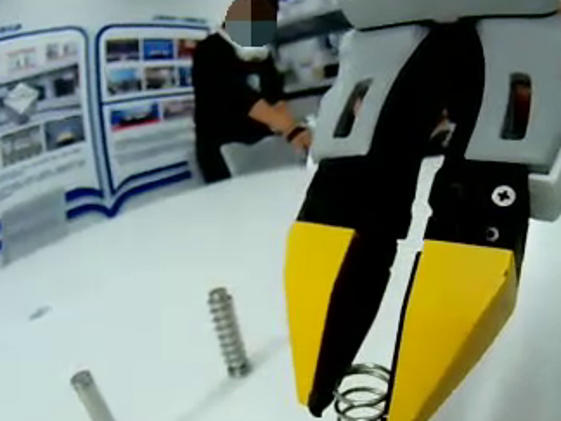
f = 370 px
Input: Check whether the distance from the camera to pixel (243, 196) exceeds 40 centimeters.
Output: Yes.
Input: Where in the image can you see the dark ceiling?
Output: Dark ceiling not visible.
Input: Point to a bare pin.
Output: (104, 420)
